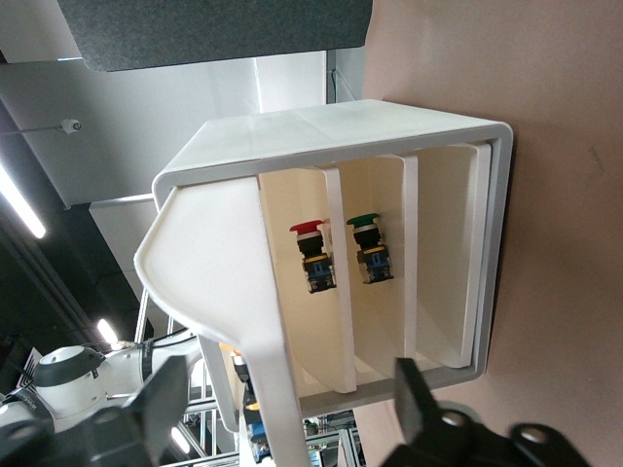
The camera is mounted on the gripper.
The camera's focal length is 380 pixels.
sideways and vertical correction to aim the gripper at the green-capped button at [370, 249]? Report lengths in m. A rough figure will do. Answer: To line the gripper up with the green-capped button at [370, 249], it should move 0.07 m to the right and 0.03 m up.
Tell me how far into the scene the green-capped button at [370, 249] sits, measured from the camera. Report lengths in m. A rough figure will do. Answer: The distance from the camera to the green-capped button at [370, 249] is 0.42 m.
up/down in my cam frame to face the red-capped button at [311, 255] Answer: From the wrist cam's viewpoint, getting the tool on the red-capped button at [311, 255] means going up.
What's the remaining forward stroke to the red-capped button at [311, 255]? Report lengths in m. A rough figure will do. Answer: Only counting the approach direction, the red-capped button at [311, 255] is forward of the fingertip plane by 0.25 m.
